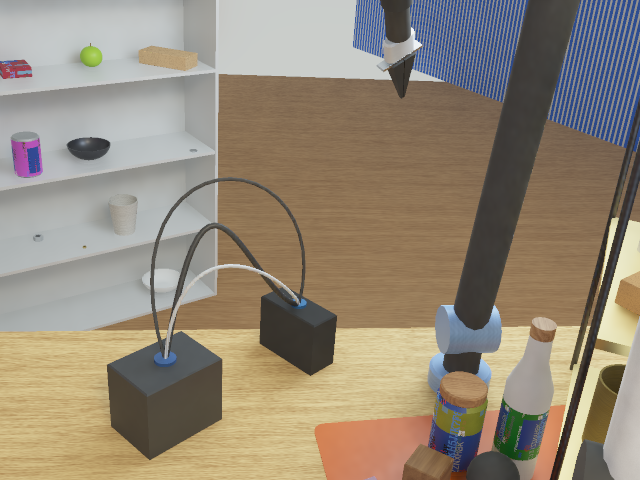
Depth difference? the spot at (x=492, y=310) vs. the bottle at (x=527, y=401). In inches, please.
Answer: 6.7
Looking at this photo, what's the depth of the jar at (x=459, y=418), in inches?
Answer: 38.6
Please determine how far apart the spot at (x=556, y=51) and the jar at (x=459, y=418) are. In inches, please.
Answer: 18.2
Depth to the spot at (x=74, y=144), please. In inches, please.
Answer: 89.9
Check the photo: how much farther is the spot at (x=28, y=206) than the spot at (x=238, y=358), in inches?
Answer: 43.3
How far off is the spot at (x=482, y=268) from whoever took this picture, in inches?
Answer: 41.6
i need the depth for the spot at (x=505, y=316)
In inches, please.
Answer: 103.3
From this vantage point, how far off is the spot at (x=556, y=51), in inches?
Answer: 34.5
